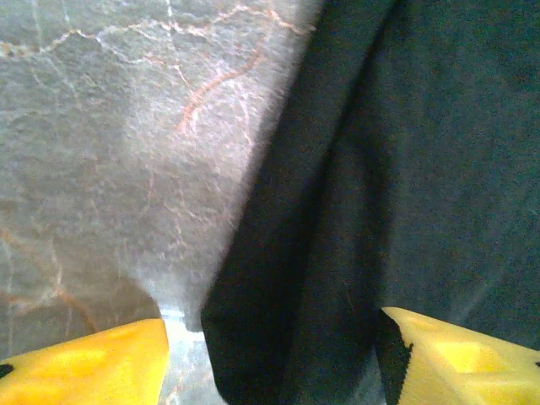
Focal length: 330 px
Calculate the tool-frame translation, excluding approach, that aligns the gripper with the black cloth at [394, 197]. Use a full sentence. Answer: To line the gripper up with the black cloth at [394, 197] in its own frame, it should move 41mm to the right and 26mm up.
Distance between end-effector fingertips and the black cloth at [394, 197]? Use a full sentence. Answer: The Euclidean distance from the gripper fingertips to the black cloth at [394, 197] is 58mm.
